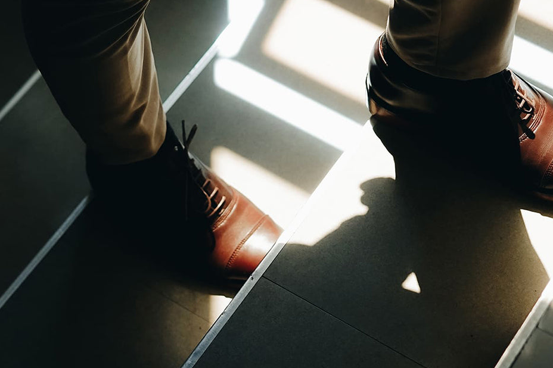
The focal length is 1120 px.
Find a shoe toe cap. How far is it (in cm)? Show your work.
Position in the image: (243, 240)
Opposite edges: (227, 277), (257, 208)
Size in the image = sqrt((257 - 227)^2 + (277 - 208)^2) = 75 px
Physical size ≈ 8.1 cm
Depth = focal length * physical size / size in the image = 1120 * 8.1 / 75 = 121.0 cm
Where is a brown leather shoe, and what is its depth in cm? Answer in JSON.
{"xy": [497, 127], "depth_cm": 114.8}
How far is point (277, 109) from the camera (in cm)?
136.4
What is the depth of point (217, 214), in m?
1.209
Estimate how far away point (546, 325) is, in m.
0.982
